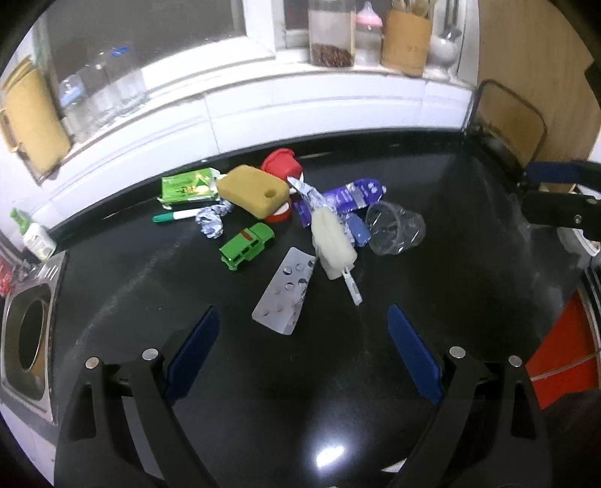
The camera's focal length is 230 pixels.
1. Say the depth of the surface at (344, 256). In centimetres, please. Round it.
26 cm.
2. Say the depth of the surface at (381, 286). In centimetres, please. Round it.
28 cm.
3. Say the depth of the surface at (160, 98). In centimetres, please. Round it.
30 cm.
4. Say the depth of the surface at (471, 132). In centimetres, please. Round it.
46 cm.
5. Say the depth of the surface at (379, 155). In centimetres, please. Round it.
44 cm.
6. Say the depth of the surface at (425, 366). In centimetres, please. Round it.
7 cm.
